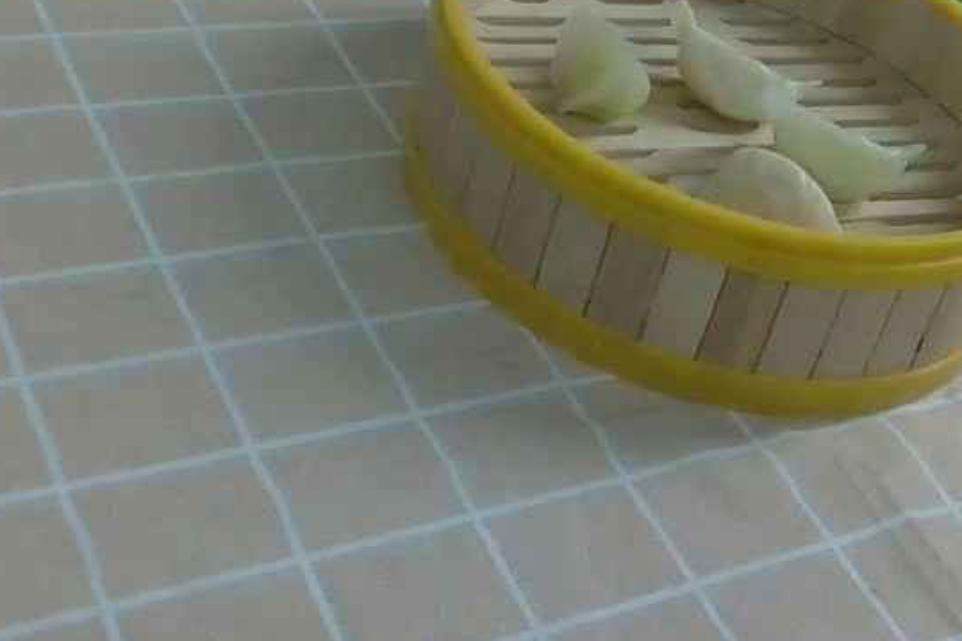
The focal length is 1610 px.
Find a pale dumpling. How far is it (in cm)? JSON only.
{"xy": [598, 65], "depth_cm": 54.8}
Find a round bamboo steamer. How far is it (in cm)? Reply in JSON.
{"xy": [755, 315], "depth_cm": 48.1}
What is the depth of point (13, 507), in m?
0.393
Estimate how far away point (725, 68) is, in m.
0.572
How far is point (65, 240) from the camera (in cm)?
47.2
